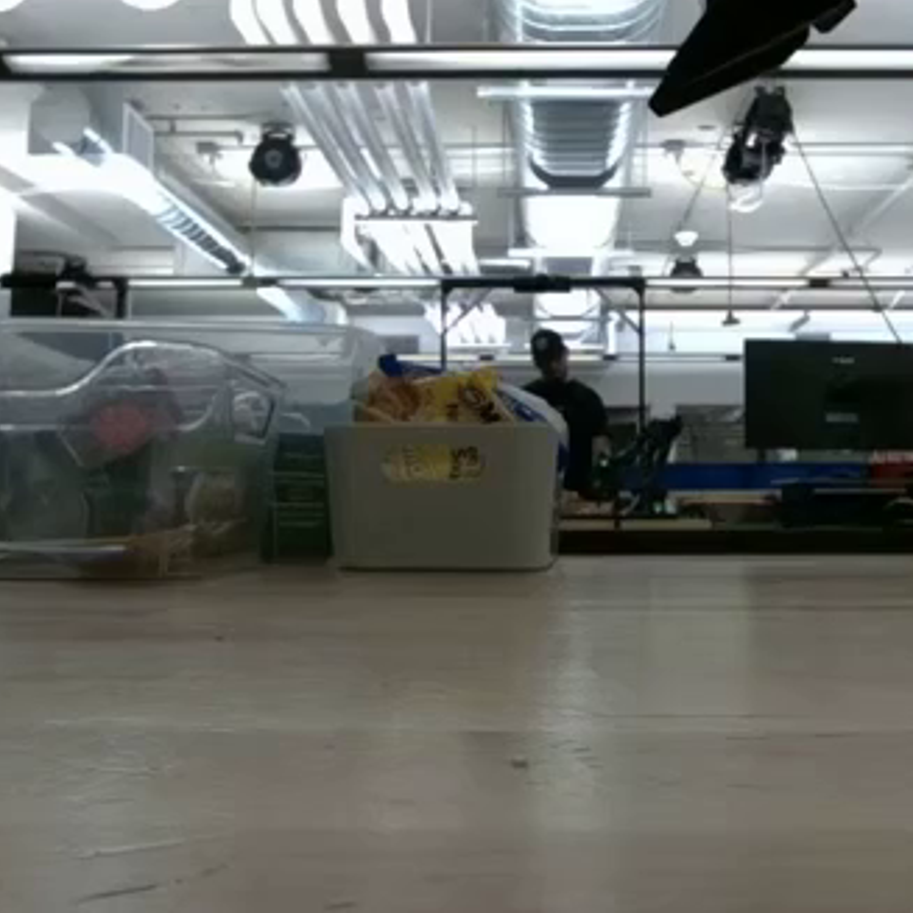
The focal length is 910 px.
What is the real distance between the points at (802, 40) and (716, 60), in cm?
12.6
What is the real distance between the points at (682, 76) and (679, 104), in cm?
8.3
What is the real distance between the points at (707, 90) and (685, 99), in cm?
1.3
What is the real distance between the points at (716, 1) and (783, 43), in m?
0.15
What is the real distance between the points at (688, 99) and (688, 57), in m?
0.09
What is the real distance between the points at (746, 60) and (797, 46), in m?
0.03
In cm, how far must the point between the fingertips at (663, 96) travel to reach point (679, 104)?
4.1
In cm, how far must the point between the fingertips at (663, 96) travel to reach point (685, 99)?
4.3
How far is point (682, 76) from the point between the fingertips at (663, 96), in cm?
4.3
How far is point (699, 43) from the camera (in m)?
0.40
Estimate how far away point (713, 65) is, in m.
0.41
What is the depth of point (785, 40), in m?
0.52
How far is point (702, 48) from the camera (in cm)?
40.4
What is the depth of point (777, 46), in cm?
53.1
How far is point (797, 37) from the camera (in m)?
0.50
